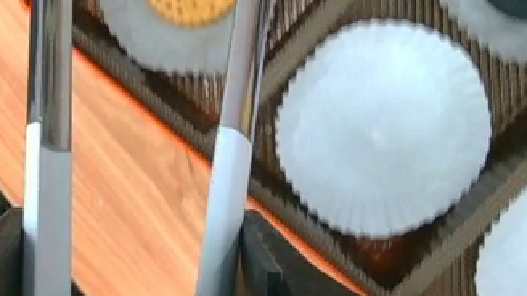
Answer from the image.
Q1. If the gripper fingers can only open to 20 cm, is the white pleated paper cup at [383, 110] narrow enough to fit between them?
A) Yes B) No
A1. A) Yes

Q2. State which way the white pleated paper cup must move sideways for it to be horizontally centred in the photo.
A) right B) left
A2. B) left

